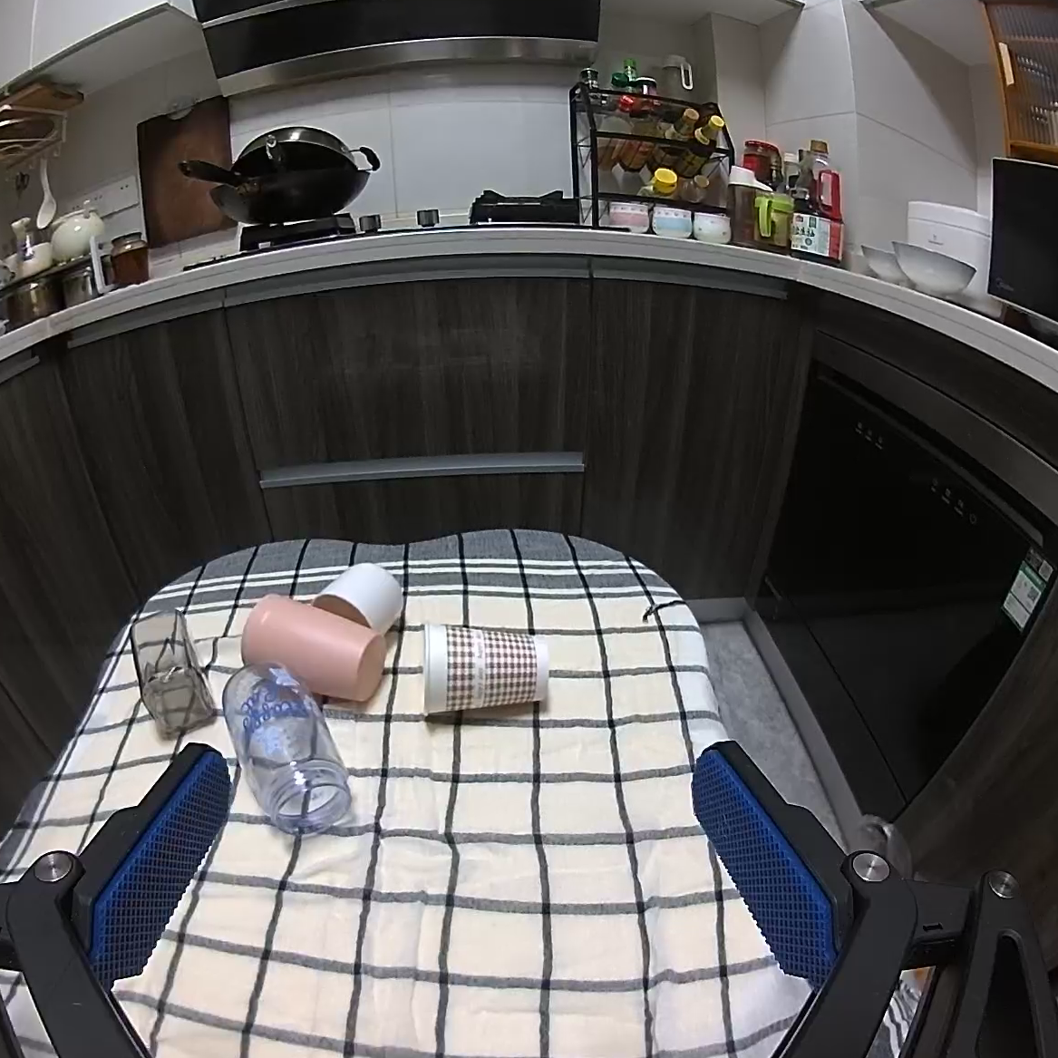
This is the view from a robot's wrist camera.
> A point further along the ray from the pink cup at pixel (312,645) past the checked paper cup at pixel (484,670) lies on which side of the checked paper cup at pixel (484,670), left or right?
A. left B. right
B.
> Which side edge of the image, left or right, would the pink cup at pixel (312,645) reach first if pushed sideways along the shortest route out?
A. right B. left
B.
